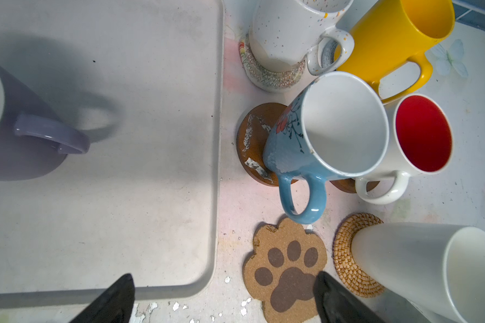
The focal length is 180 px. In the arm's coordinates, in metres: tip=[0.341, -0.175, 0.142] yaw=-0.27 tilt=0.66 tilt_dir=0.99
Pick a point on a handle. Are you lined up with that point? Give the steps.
Handle: at (32, 125)
Where the gripper would land if lowered vertically: (196, 237)
Offset right in the image ≈ -0.130 m
Offset up in the image ≈ 0.092 m
Image right, in the arm's axes = (cos(yaw), sin(yaw)) = (cos(-0.27), sin(-0.27)) = (0.964, -0.267)
Image up, in the arm's axes = (-sin(yaw), cos(yaw)) = (0.267, 0.964)
Move = offset right × image right + offset up × image up = -0.130 × (0.964, -0.267) + 0.092 × (0.267, 0.964) = (-0.101, 0.123) m
Target = tip + move = (0.341, -0.175) + (-0.101, 0.123) = (0.240, -0.052) m
Length of the move = √((-0.101)² + 0.123²) = 0.159 m
Lined up (within 0.02 m)? 0.159 ≥ 0.02, so no
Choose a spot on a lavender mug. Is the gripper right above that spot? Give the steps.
Lavender mug: at (21, 142)
Where the gripper would land if lowered vertically: (196, 237)
Offset right in the image ≈ -0.141 m
Offset up in the image ≈ 0.081 m
Image right, in the arm's axes = (cos(yaw), sin(yaw)) = (cos(-0.27), sin(-0.27)) = (0.964, -0.267)
Image up, in the arm's axes = (-sin(yaw), cos(yaw)) = (0.267, 0.964)
Move = offset right × image right + offset up × image up = -0.141 × (0.964, -0.267) + 0.081 × (0.267, 0.964) = (-0.114, 0.116) m
Target = tip + move = (0.341, -0.175) + (-0.114, 0.116) = (0.227, -0.059) m
Length of the move = √((-0.114)² + 0.116²) = 0.163 m
Lined up (within 0.02 m)? 0.163 ≥ 0.02, so no
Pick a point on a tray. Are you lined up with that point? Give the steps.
Tray: at (120, 59)
Where the gripper would land if lowered vertically: (196, 237)
Offset right in the image ≈ -0.098 m
Offset up in the image ≈ 0.203 m
Image right, in the arm's axes = (cos(yaw), sin(yaw)) = (cos(-0.27), sin(-0.27)) = (0.964, -0.267)
Image up, in the arm's axes = (-sin(yaw), cos(yaw)) = (0.267, 0.964)
Move = offset right × image right + offset up × image up = -0.098 × (0.964, -0.267) + 0.203 × (0.267, 0.964) = (-0.040, 0.222) m
Target = tip + move = (0.341, -0.175) + (-0.040, 0.222) = (0.301, 0.047) m
Length of the move = √((-0.040)² + 0.222²) = 0.226 m
Lined up (within 0.02 m)? 0.226 ≥ 0.02, so no
